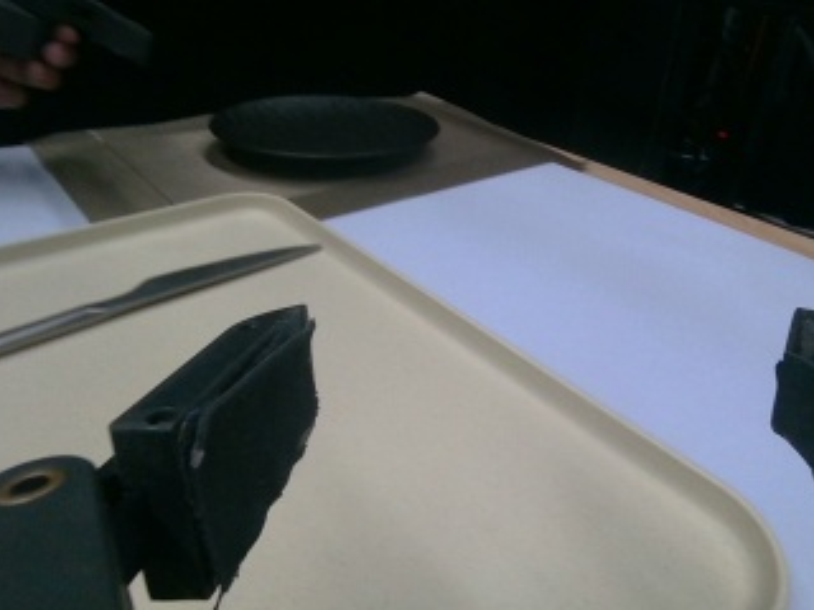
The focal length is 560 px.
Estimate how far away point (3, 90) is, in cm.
37.3
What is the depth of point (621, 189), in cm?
50.0
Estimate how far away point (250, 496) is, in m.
0.07
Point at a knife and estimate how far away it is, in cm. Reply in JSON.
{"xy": [171, 285], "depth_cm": 29.0}
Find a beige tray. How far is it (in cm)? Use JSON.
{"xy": [479, 496], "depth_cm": 19.8}
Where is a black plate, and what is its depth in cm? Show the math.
Pixel: (298, 128)
Edges: (209, 129), (438, 129)
Size in the image = 438 - 209 = 229 px
Real size ≈ 20.2 cm
Distance = focal length · real size / size in the image = 560 · 20.2 / 229 = 49.4 cm
